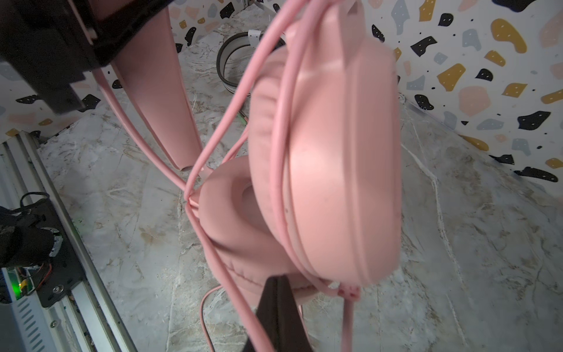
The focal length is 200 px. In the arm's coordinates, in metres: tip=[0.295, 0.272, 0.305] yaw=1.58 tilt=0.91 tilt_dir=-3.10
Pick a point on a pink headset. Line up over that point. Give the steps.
Pink headset: pixel (319, 110)
Spot straight below the gripper: (282, 277)
Offset right in the picture ~ 0.016 m
Offset up in the picture ~ 0.047 m
Picture right, in the arm's axes = (cos(yaw), sin(yaw)) = (cos(1.58), sin(1.58)) = (-0.009, 1.000)
Picture up, in the arm's axes = (-sin(yaw), cos(yaw)) = (-1.000, -0.009)
Move = offset right * picture right + offset up * picture up = 0.016 * (-0.009, 1.000) + 0.047 * (-1.000, -0.009) = (-0.047, 0.016) m
Goal = tip + move = (0.295, 0.272) + (-0.047, 0.016) = (0.248, 0.288) m
Length of the move = sqrt((-0.047)**2 + 0.016**2) = 0.050 m
Lined up before the move (within 0.02 m)? 0.050 >= 0.02, so no
